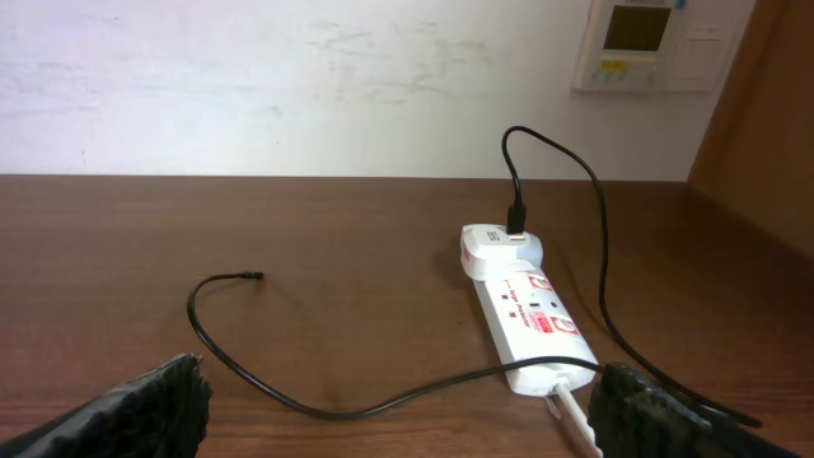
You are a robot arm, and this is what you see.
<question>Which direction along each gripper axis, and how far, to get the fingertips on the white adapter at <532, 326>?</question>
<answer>right 9.9 cm, down 13.1 cm, forward 18.8 cm</answer>
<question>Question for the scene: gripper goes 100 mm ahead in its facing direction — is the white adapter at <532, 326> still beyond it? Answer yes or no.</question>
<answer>yes</answer>
